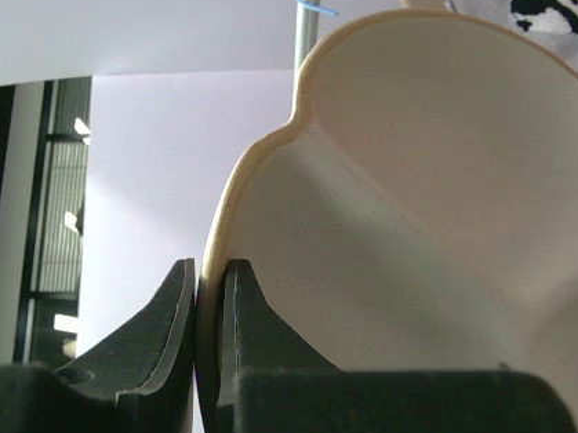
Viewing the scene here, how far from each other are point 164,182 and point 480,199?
0.808 metres

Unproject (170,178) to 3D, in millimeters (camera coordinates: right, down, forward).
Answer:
(-216, -69, 969)

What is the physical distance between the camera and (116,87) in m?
1.006

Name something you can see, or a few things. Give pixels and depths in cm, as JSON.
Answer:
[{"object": "plate", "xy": [453, 213], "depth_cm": 21.4}]

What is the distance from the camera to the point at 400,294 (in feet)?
0.649

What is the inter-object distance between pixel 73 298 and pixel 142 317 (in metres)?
2.941

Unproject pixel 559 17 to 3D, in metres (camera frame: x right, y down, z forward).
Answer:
(0.189, -0.140, 0.393)

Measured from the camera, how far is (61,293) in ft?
9.127

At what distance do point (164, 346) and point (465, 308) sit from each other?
0.496 ft

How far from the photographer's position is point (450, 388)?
3.4 cm

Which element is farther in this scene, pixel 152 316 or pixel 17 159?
pixel 17 159

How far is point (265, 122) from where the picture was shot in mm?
996

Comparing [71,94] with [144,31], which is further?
[71,94]

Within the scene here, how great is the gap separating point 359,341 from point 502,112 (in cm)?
10.6

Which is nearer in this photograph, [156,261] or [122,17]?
[122,17]

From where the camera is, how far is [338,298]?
7.22 inches

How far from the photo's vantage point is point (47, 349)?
106.04 inches

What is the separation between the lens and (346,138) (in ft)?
0.624
